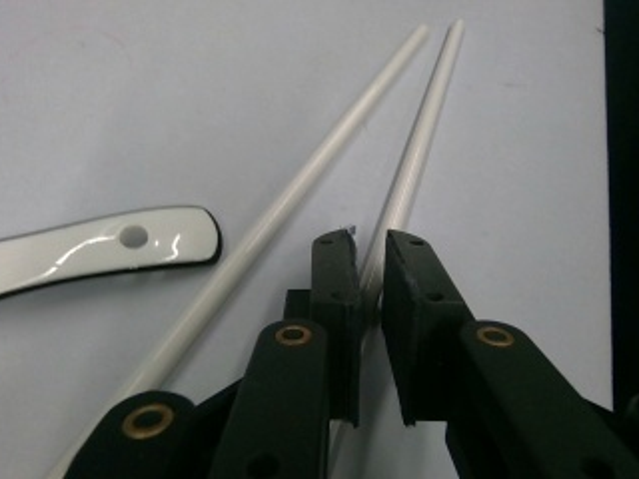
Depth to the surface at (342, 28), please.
about 6.0 inches
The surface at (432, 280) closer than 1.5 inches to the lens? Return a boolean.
false
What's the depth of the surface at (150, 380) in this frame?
about 3.7 inches
